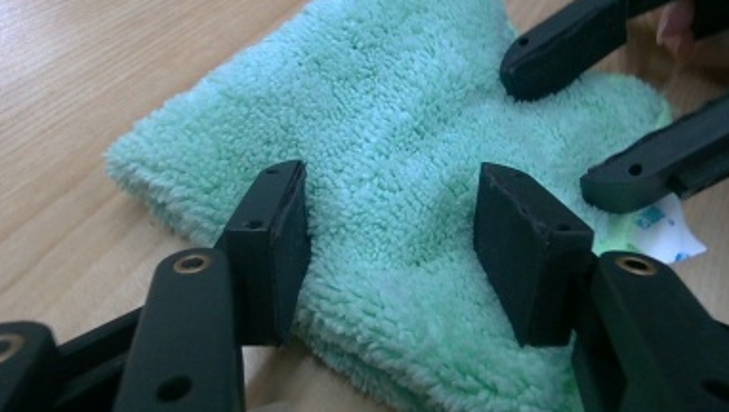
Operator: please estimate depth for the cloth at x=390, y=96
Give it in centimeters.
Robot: 10.9 centimeters
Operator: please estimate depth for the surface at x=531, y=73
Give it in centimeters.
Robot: 12.7 centimeters
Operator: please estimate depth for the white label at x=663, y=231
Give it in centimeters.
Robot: 11.6 centimeters
